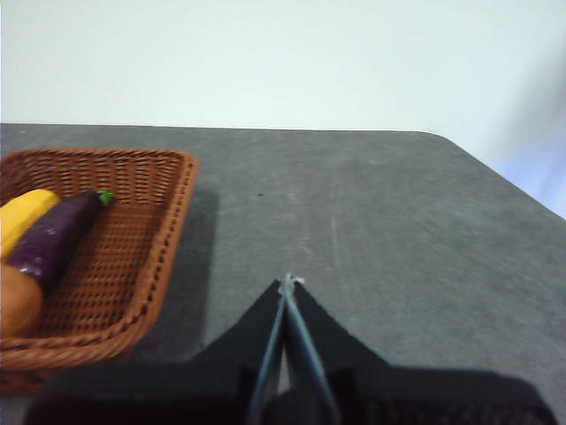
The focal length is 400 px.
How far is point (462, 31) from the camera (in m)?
0.704
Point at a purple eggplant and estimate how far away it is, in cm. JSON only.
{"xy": [42, 254], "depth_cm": 28.6}
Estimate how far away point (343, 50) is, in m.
0.700
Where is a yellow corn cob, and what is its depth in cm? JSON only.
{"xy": [22, 212], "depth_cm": 33.3}
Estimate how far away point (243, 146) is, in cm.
65.9
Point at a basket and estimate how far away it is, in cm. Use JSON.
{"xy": [104, 305], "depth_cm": 30.3}
